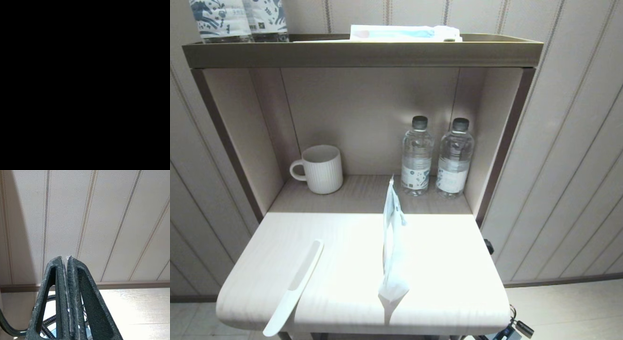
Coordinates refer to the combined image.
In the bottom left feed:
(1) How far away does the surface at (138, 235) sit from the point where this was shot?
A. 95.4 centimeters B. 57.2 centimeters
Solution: A. 95.4 centimeters
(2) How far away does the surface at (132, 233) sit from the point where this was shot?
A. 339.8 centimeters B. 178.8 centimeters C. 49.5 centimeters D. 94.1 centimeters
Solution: D. 94.1 centimeters
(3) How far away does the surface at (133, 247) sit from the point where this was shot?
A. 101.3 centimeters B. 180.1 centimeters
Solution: A. 101.3 centimeters
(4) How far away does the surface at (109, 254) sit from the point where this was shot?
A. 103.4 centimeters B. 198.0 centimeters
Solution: A. 103.4 centimeters
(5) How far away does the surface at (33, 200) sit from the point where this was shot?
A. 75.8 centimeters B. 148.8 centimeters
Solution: A. 75.8 centimeters
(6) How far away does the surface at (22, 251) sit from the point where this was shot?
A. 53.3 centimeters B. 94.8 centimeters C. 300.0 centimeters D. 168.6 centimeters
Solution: B. 94.8 centimeters
